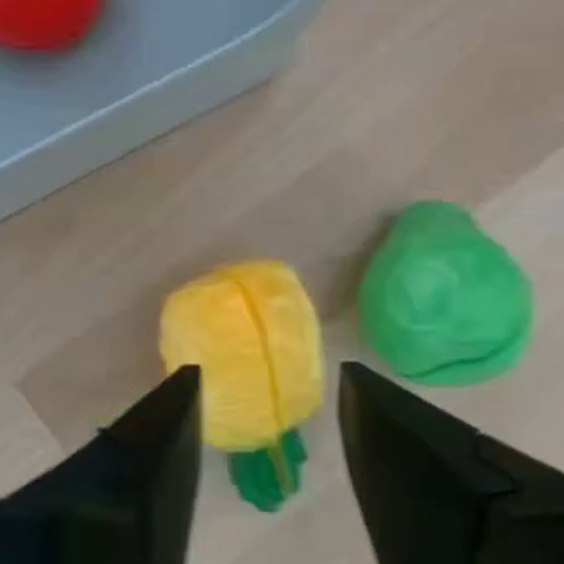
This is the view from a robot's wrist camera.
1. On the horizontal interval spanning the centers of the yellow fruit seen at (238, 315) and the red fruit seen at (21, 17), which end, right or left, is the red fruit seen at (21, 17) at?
Left.
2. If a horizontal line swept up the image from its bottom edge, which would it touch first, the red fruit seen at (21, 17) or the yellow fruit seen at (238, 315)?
The yellow fruit.
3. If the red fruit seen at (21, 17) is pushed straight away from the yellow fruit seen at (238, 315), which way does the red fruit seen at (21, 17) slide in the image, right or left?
Left.
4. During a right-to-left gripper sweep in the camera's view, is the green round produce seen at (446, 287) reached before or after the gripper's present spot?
Before.
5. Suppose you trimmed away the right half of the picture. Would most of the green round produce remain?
No.
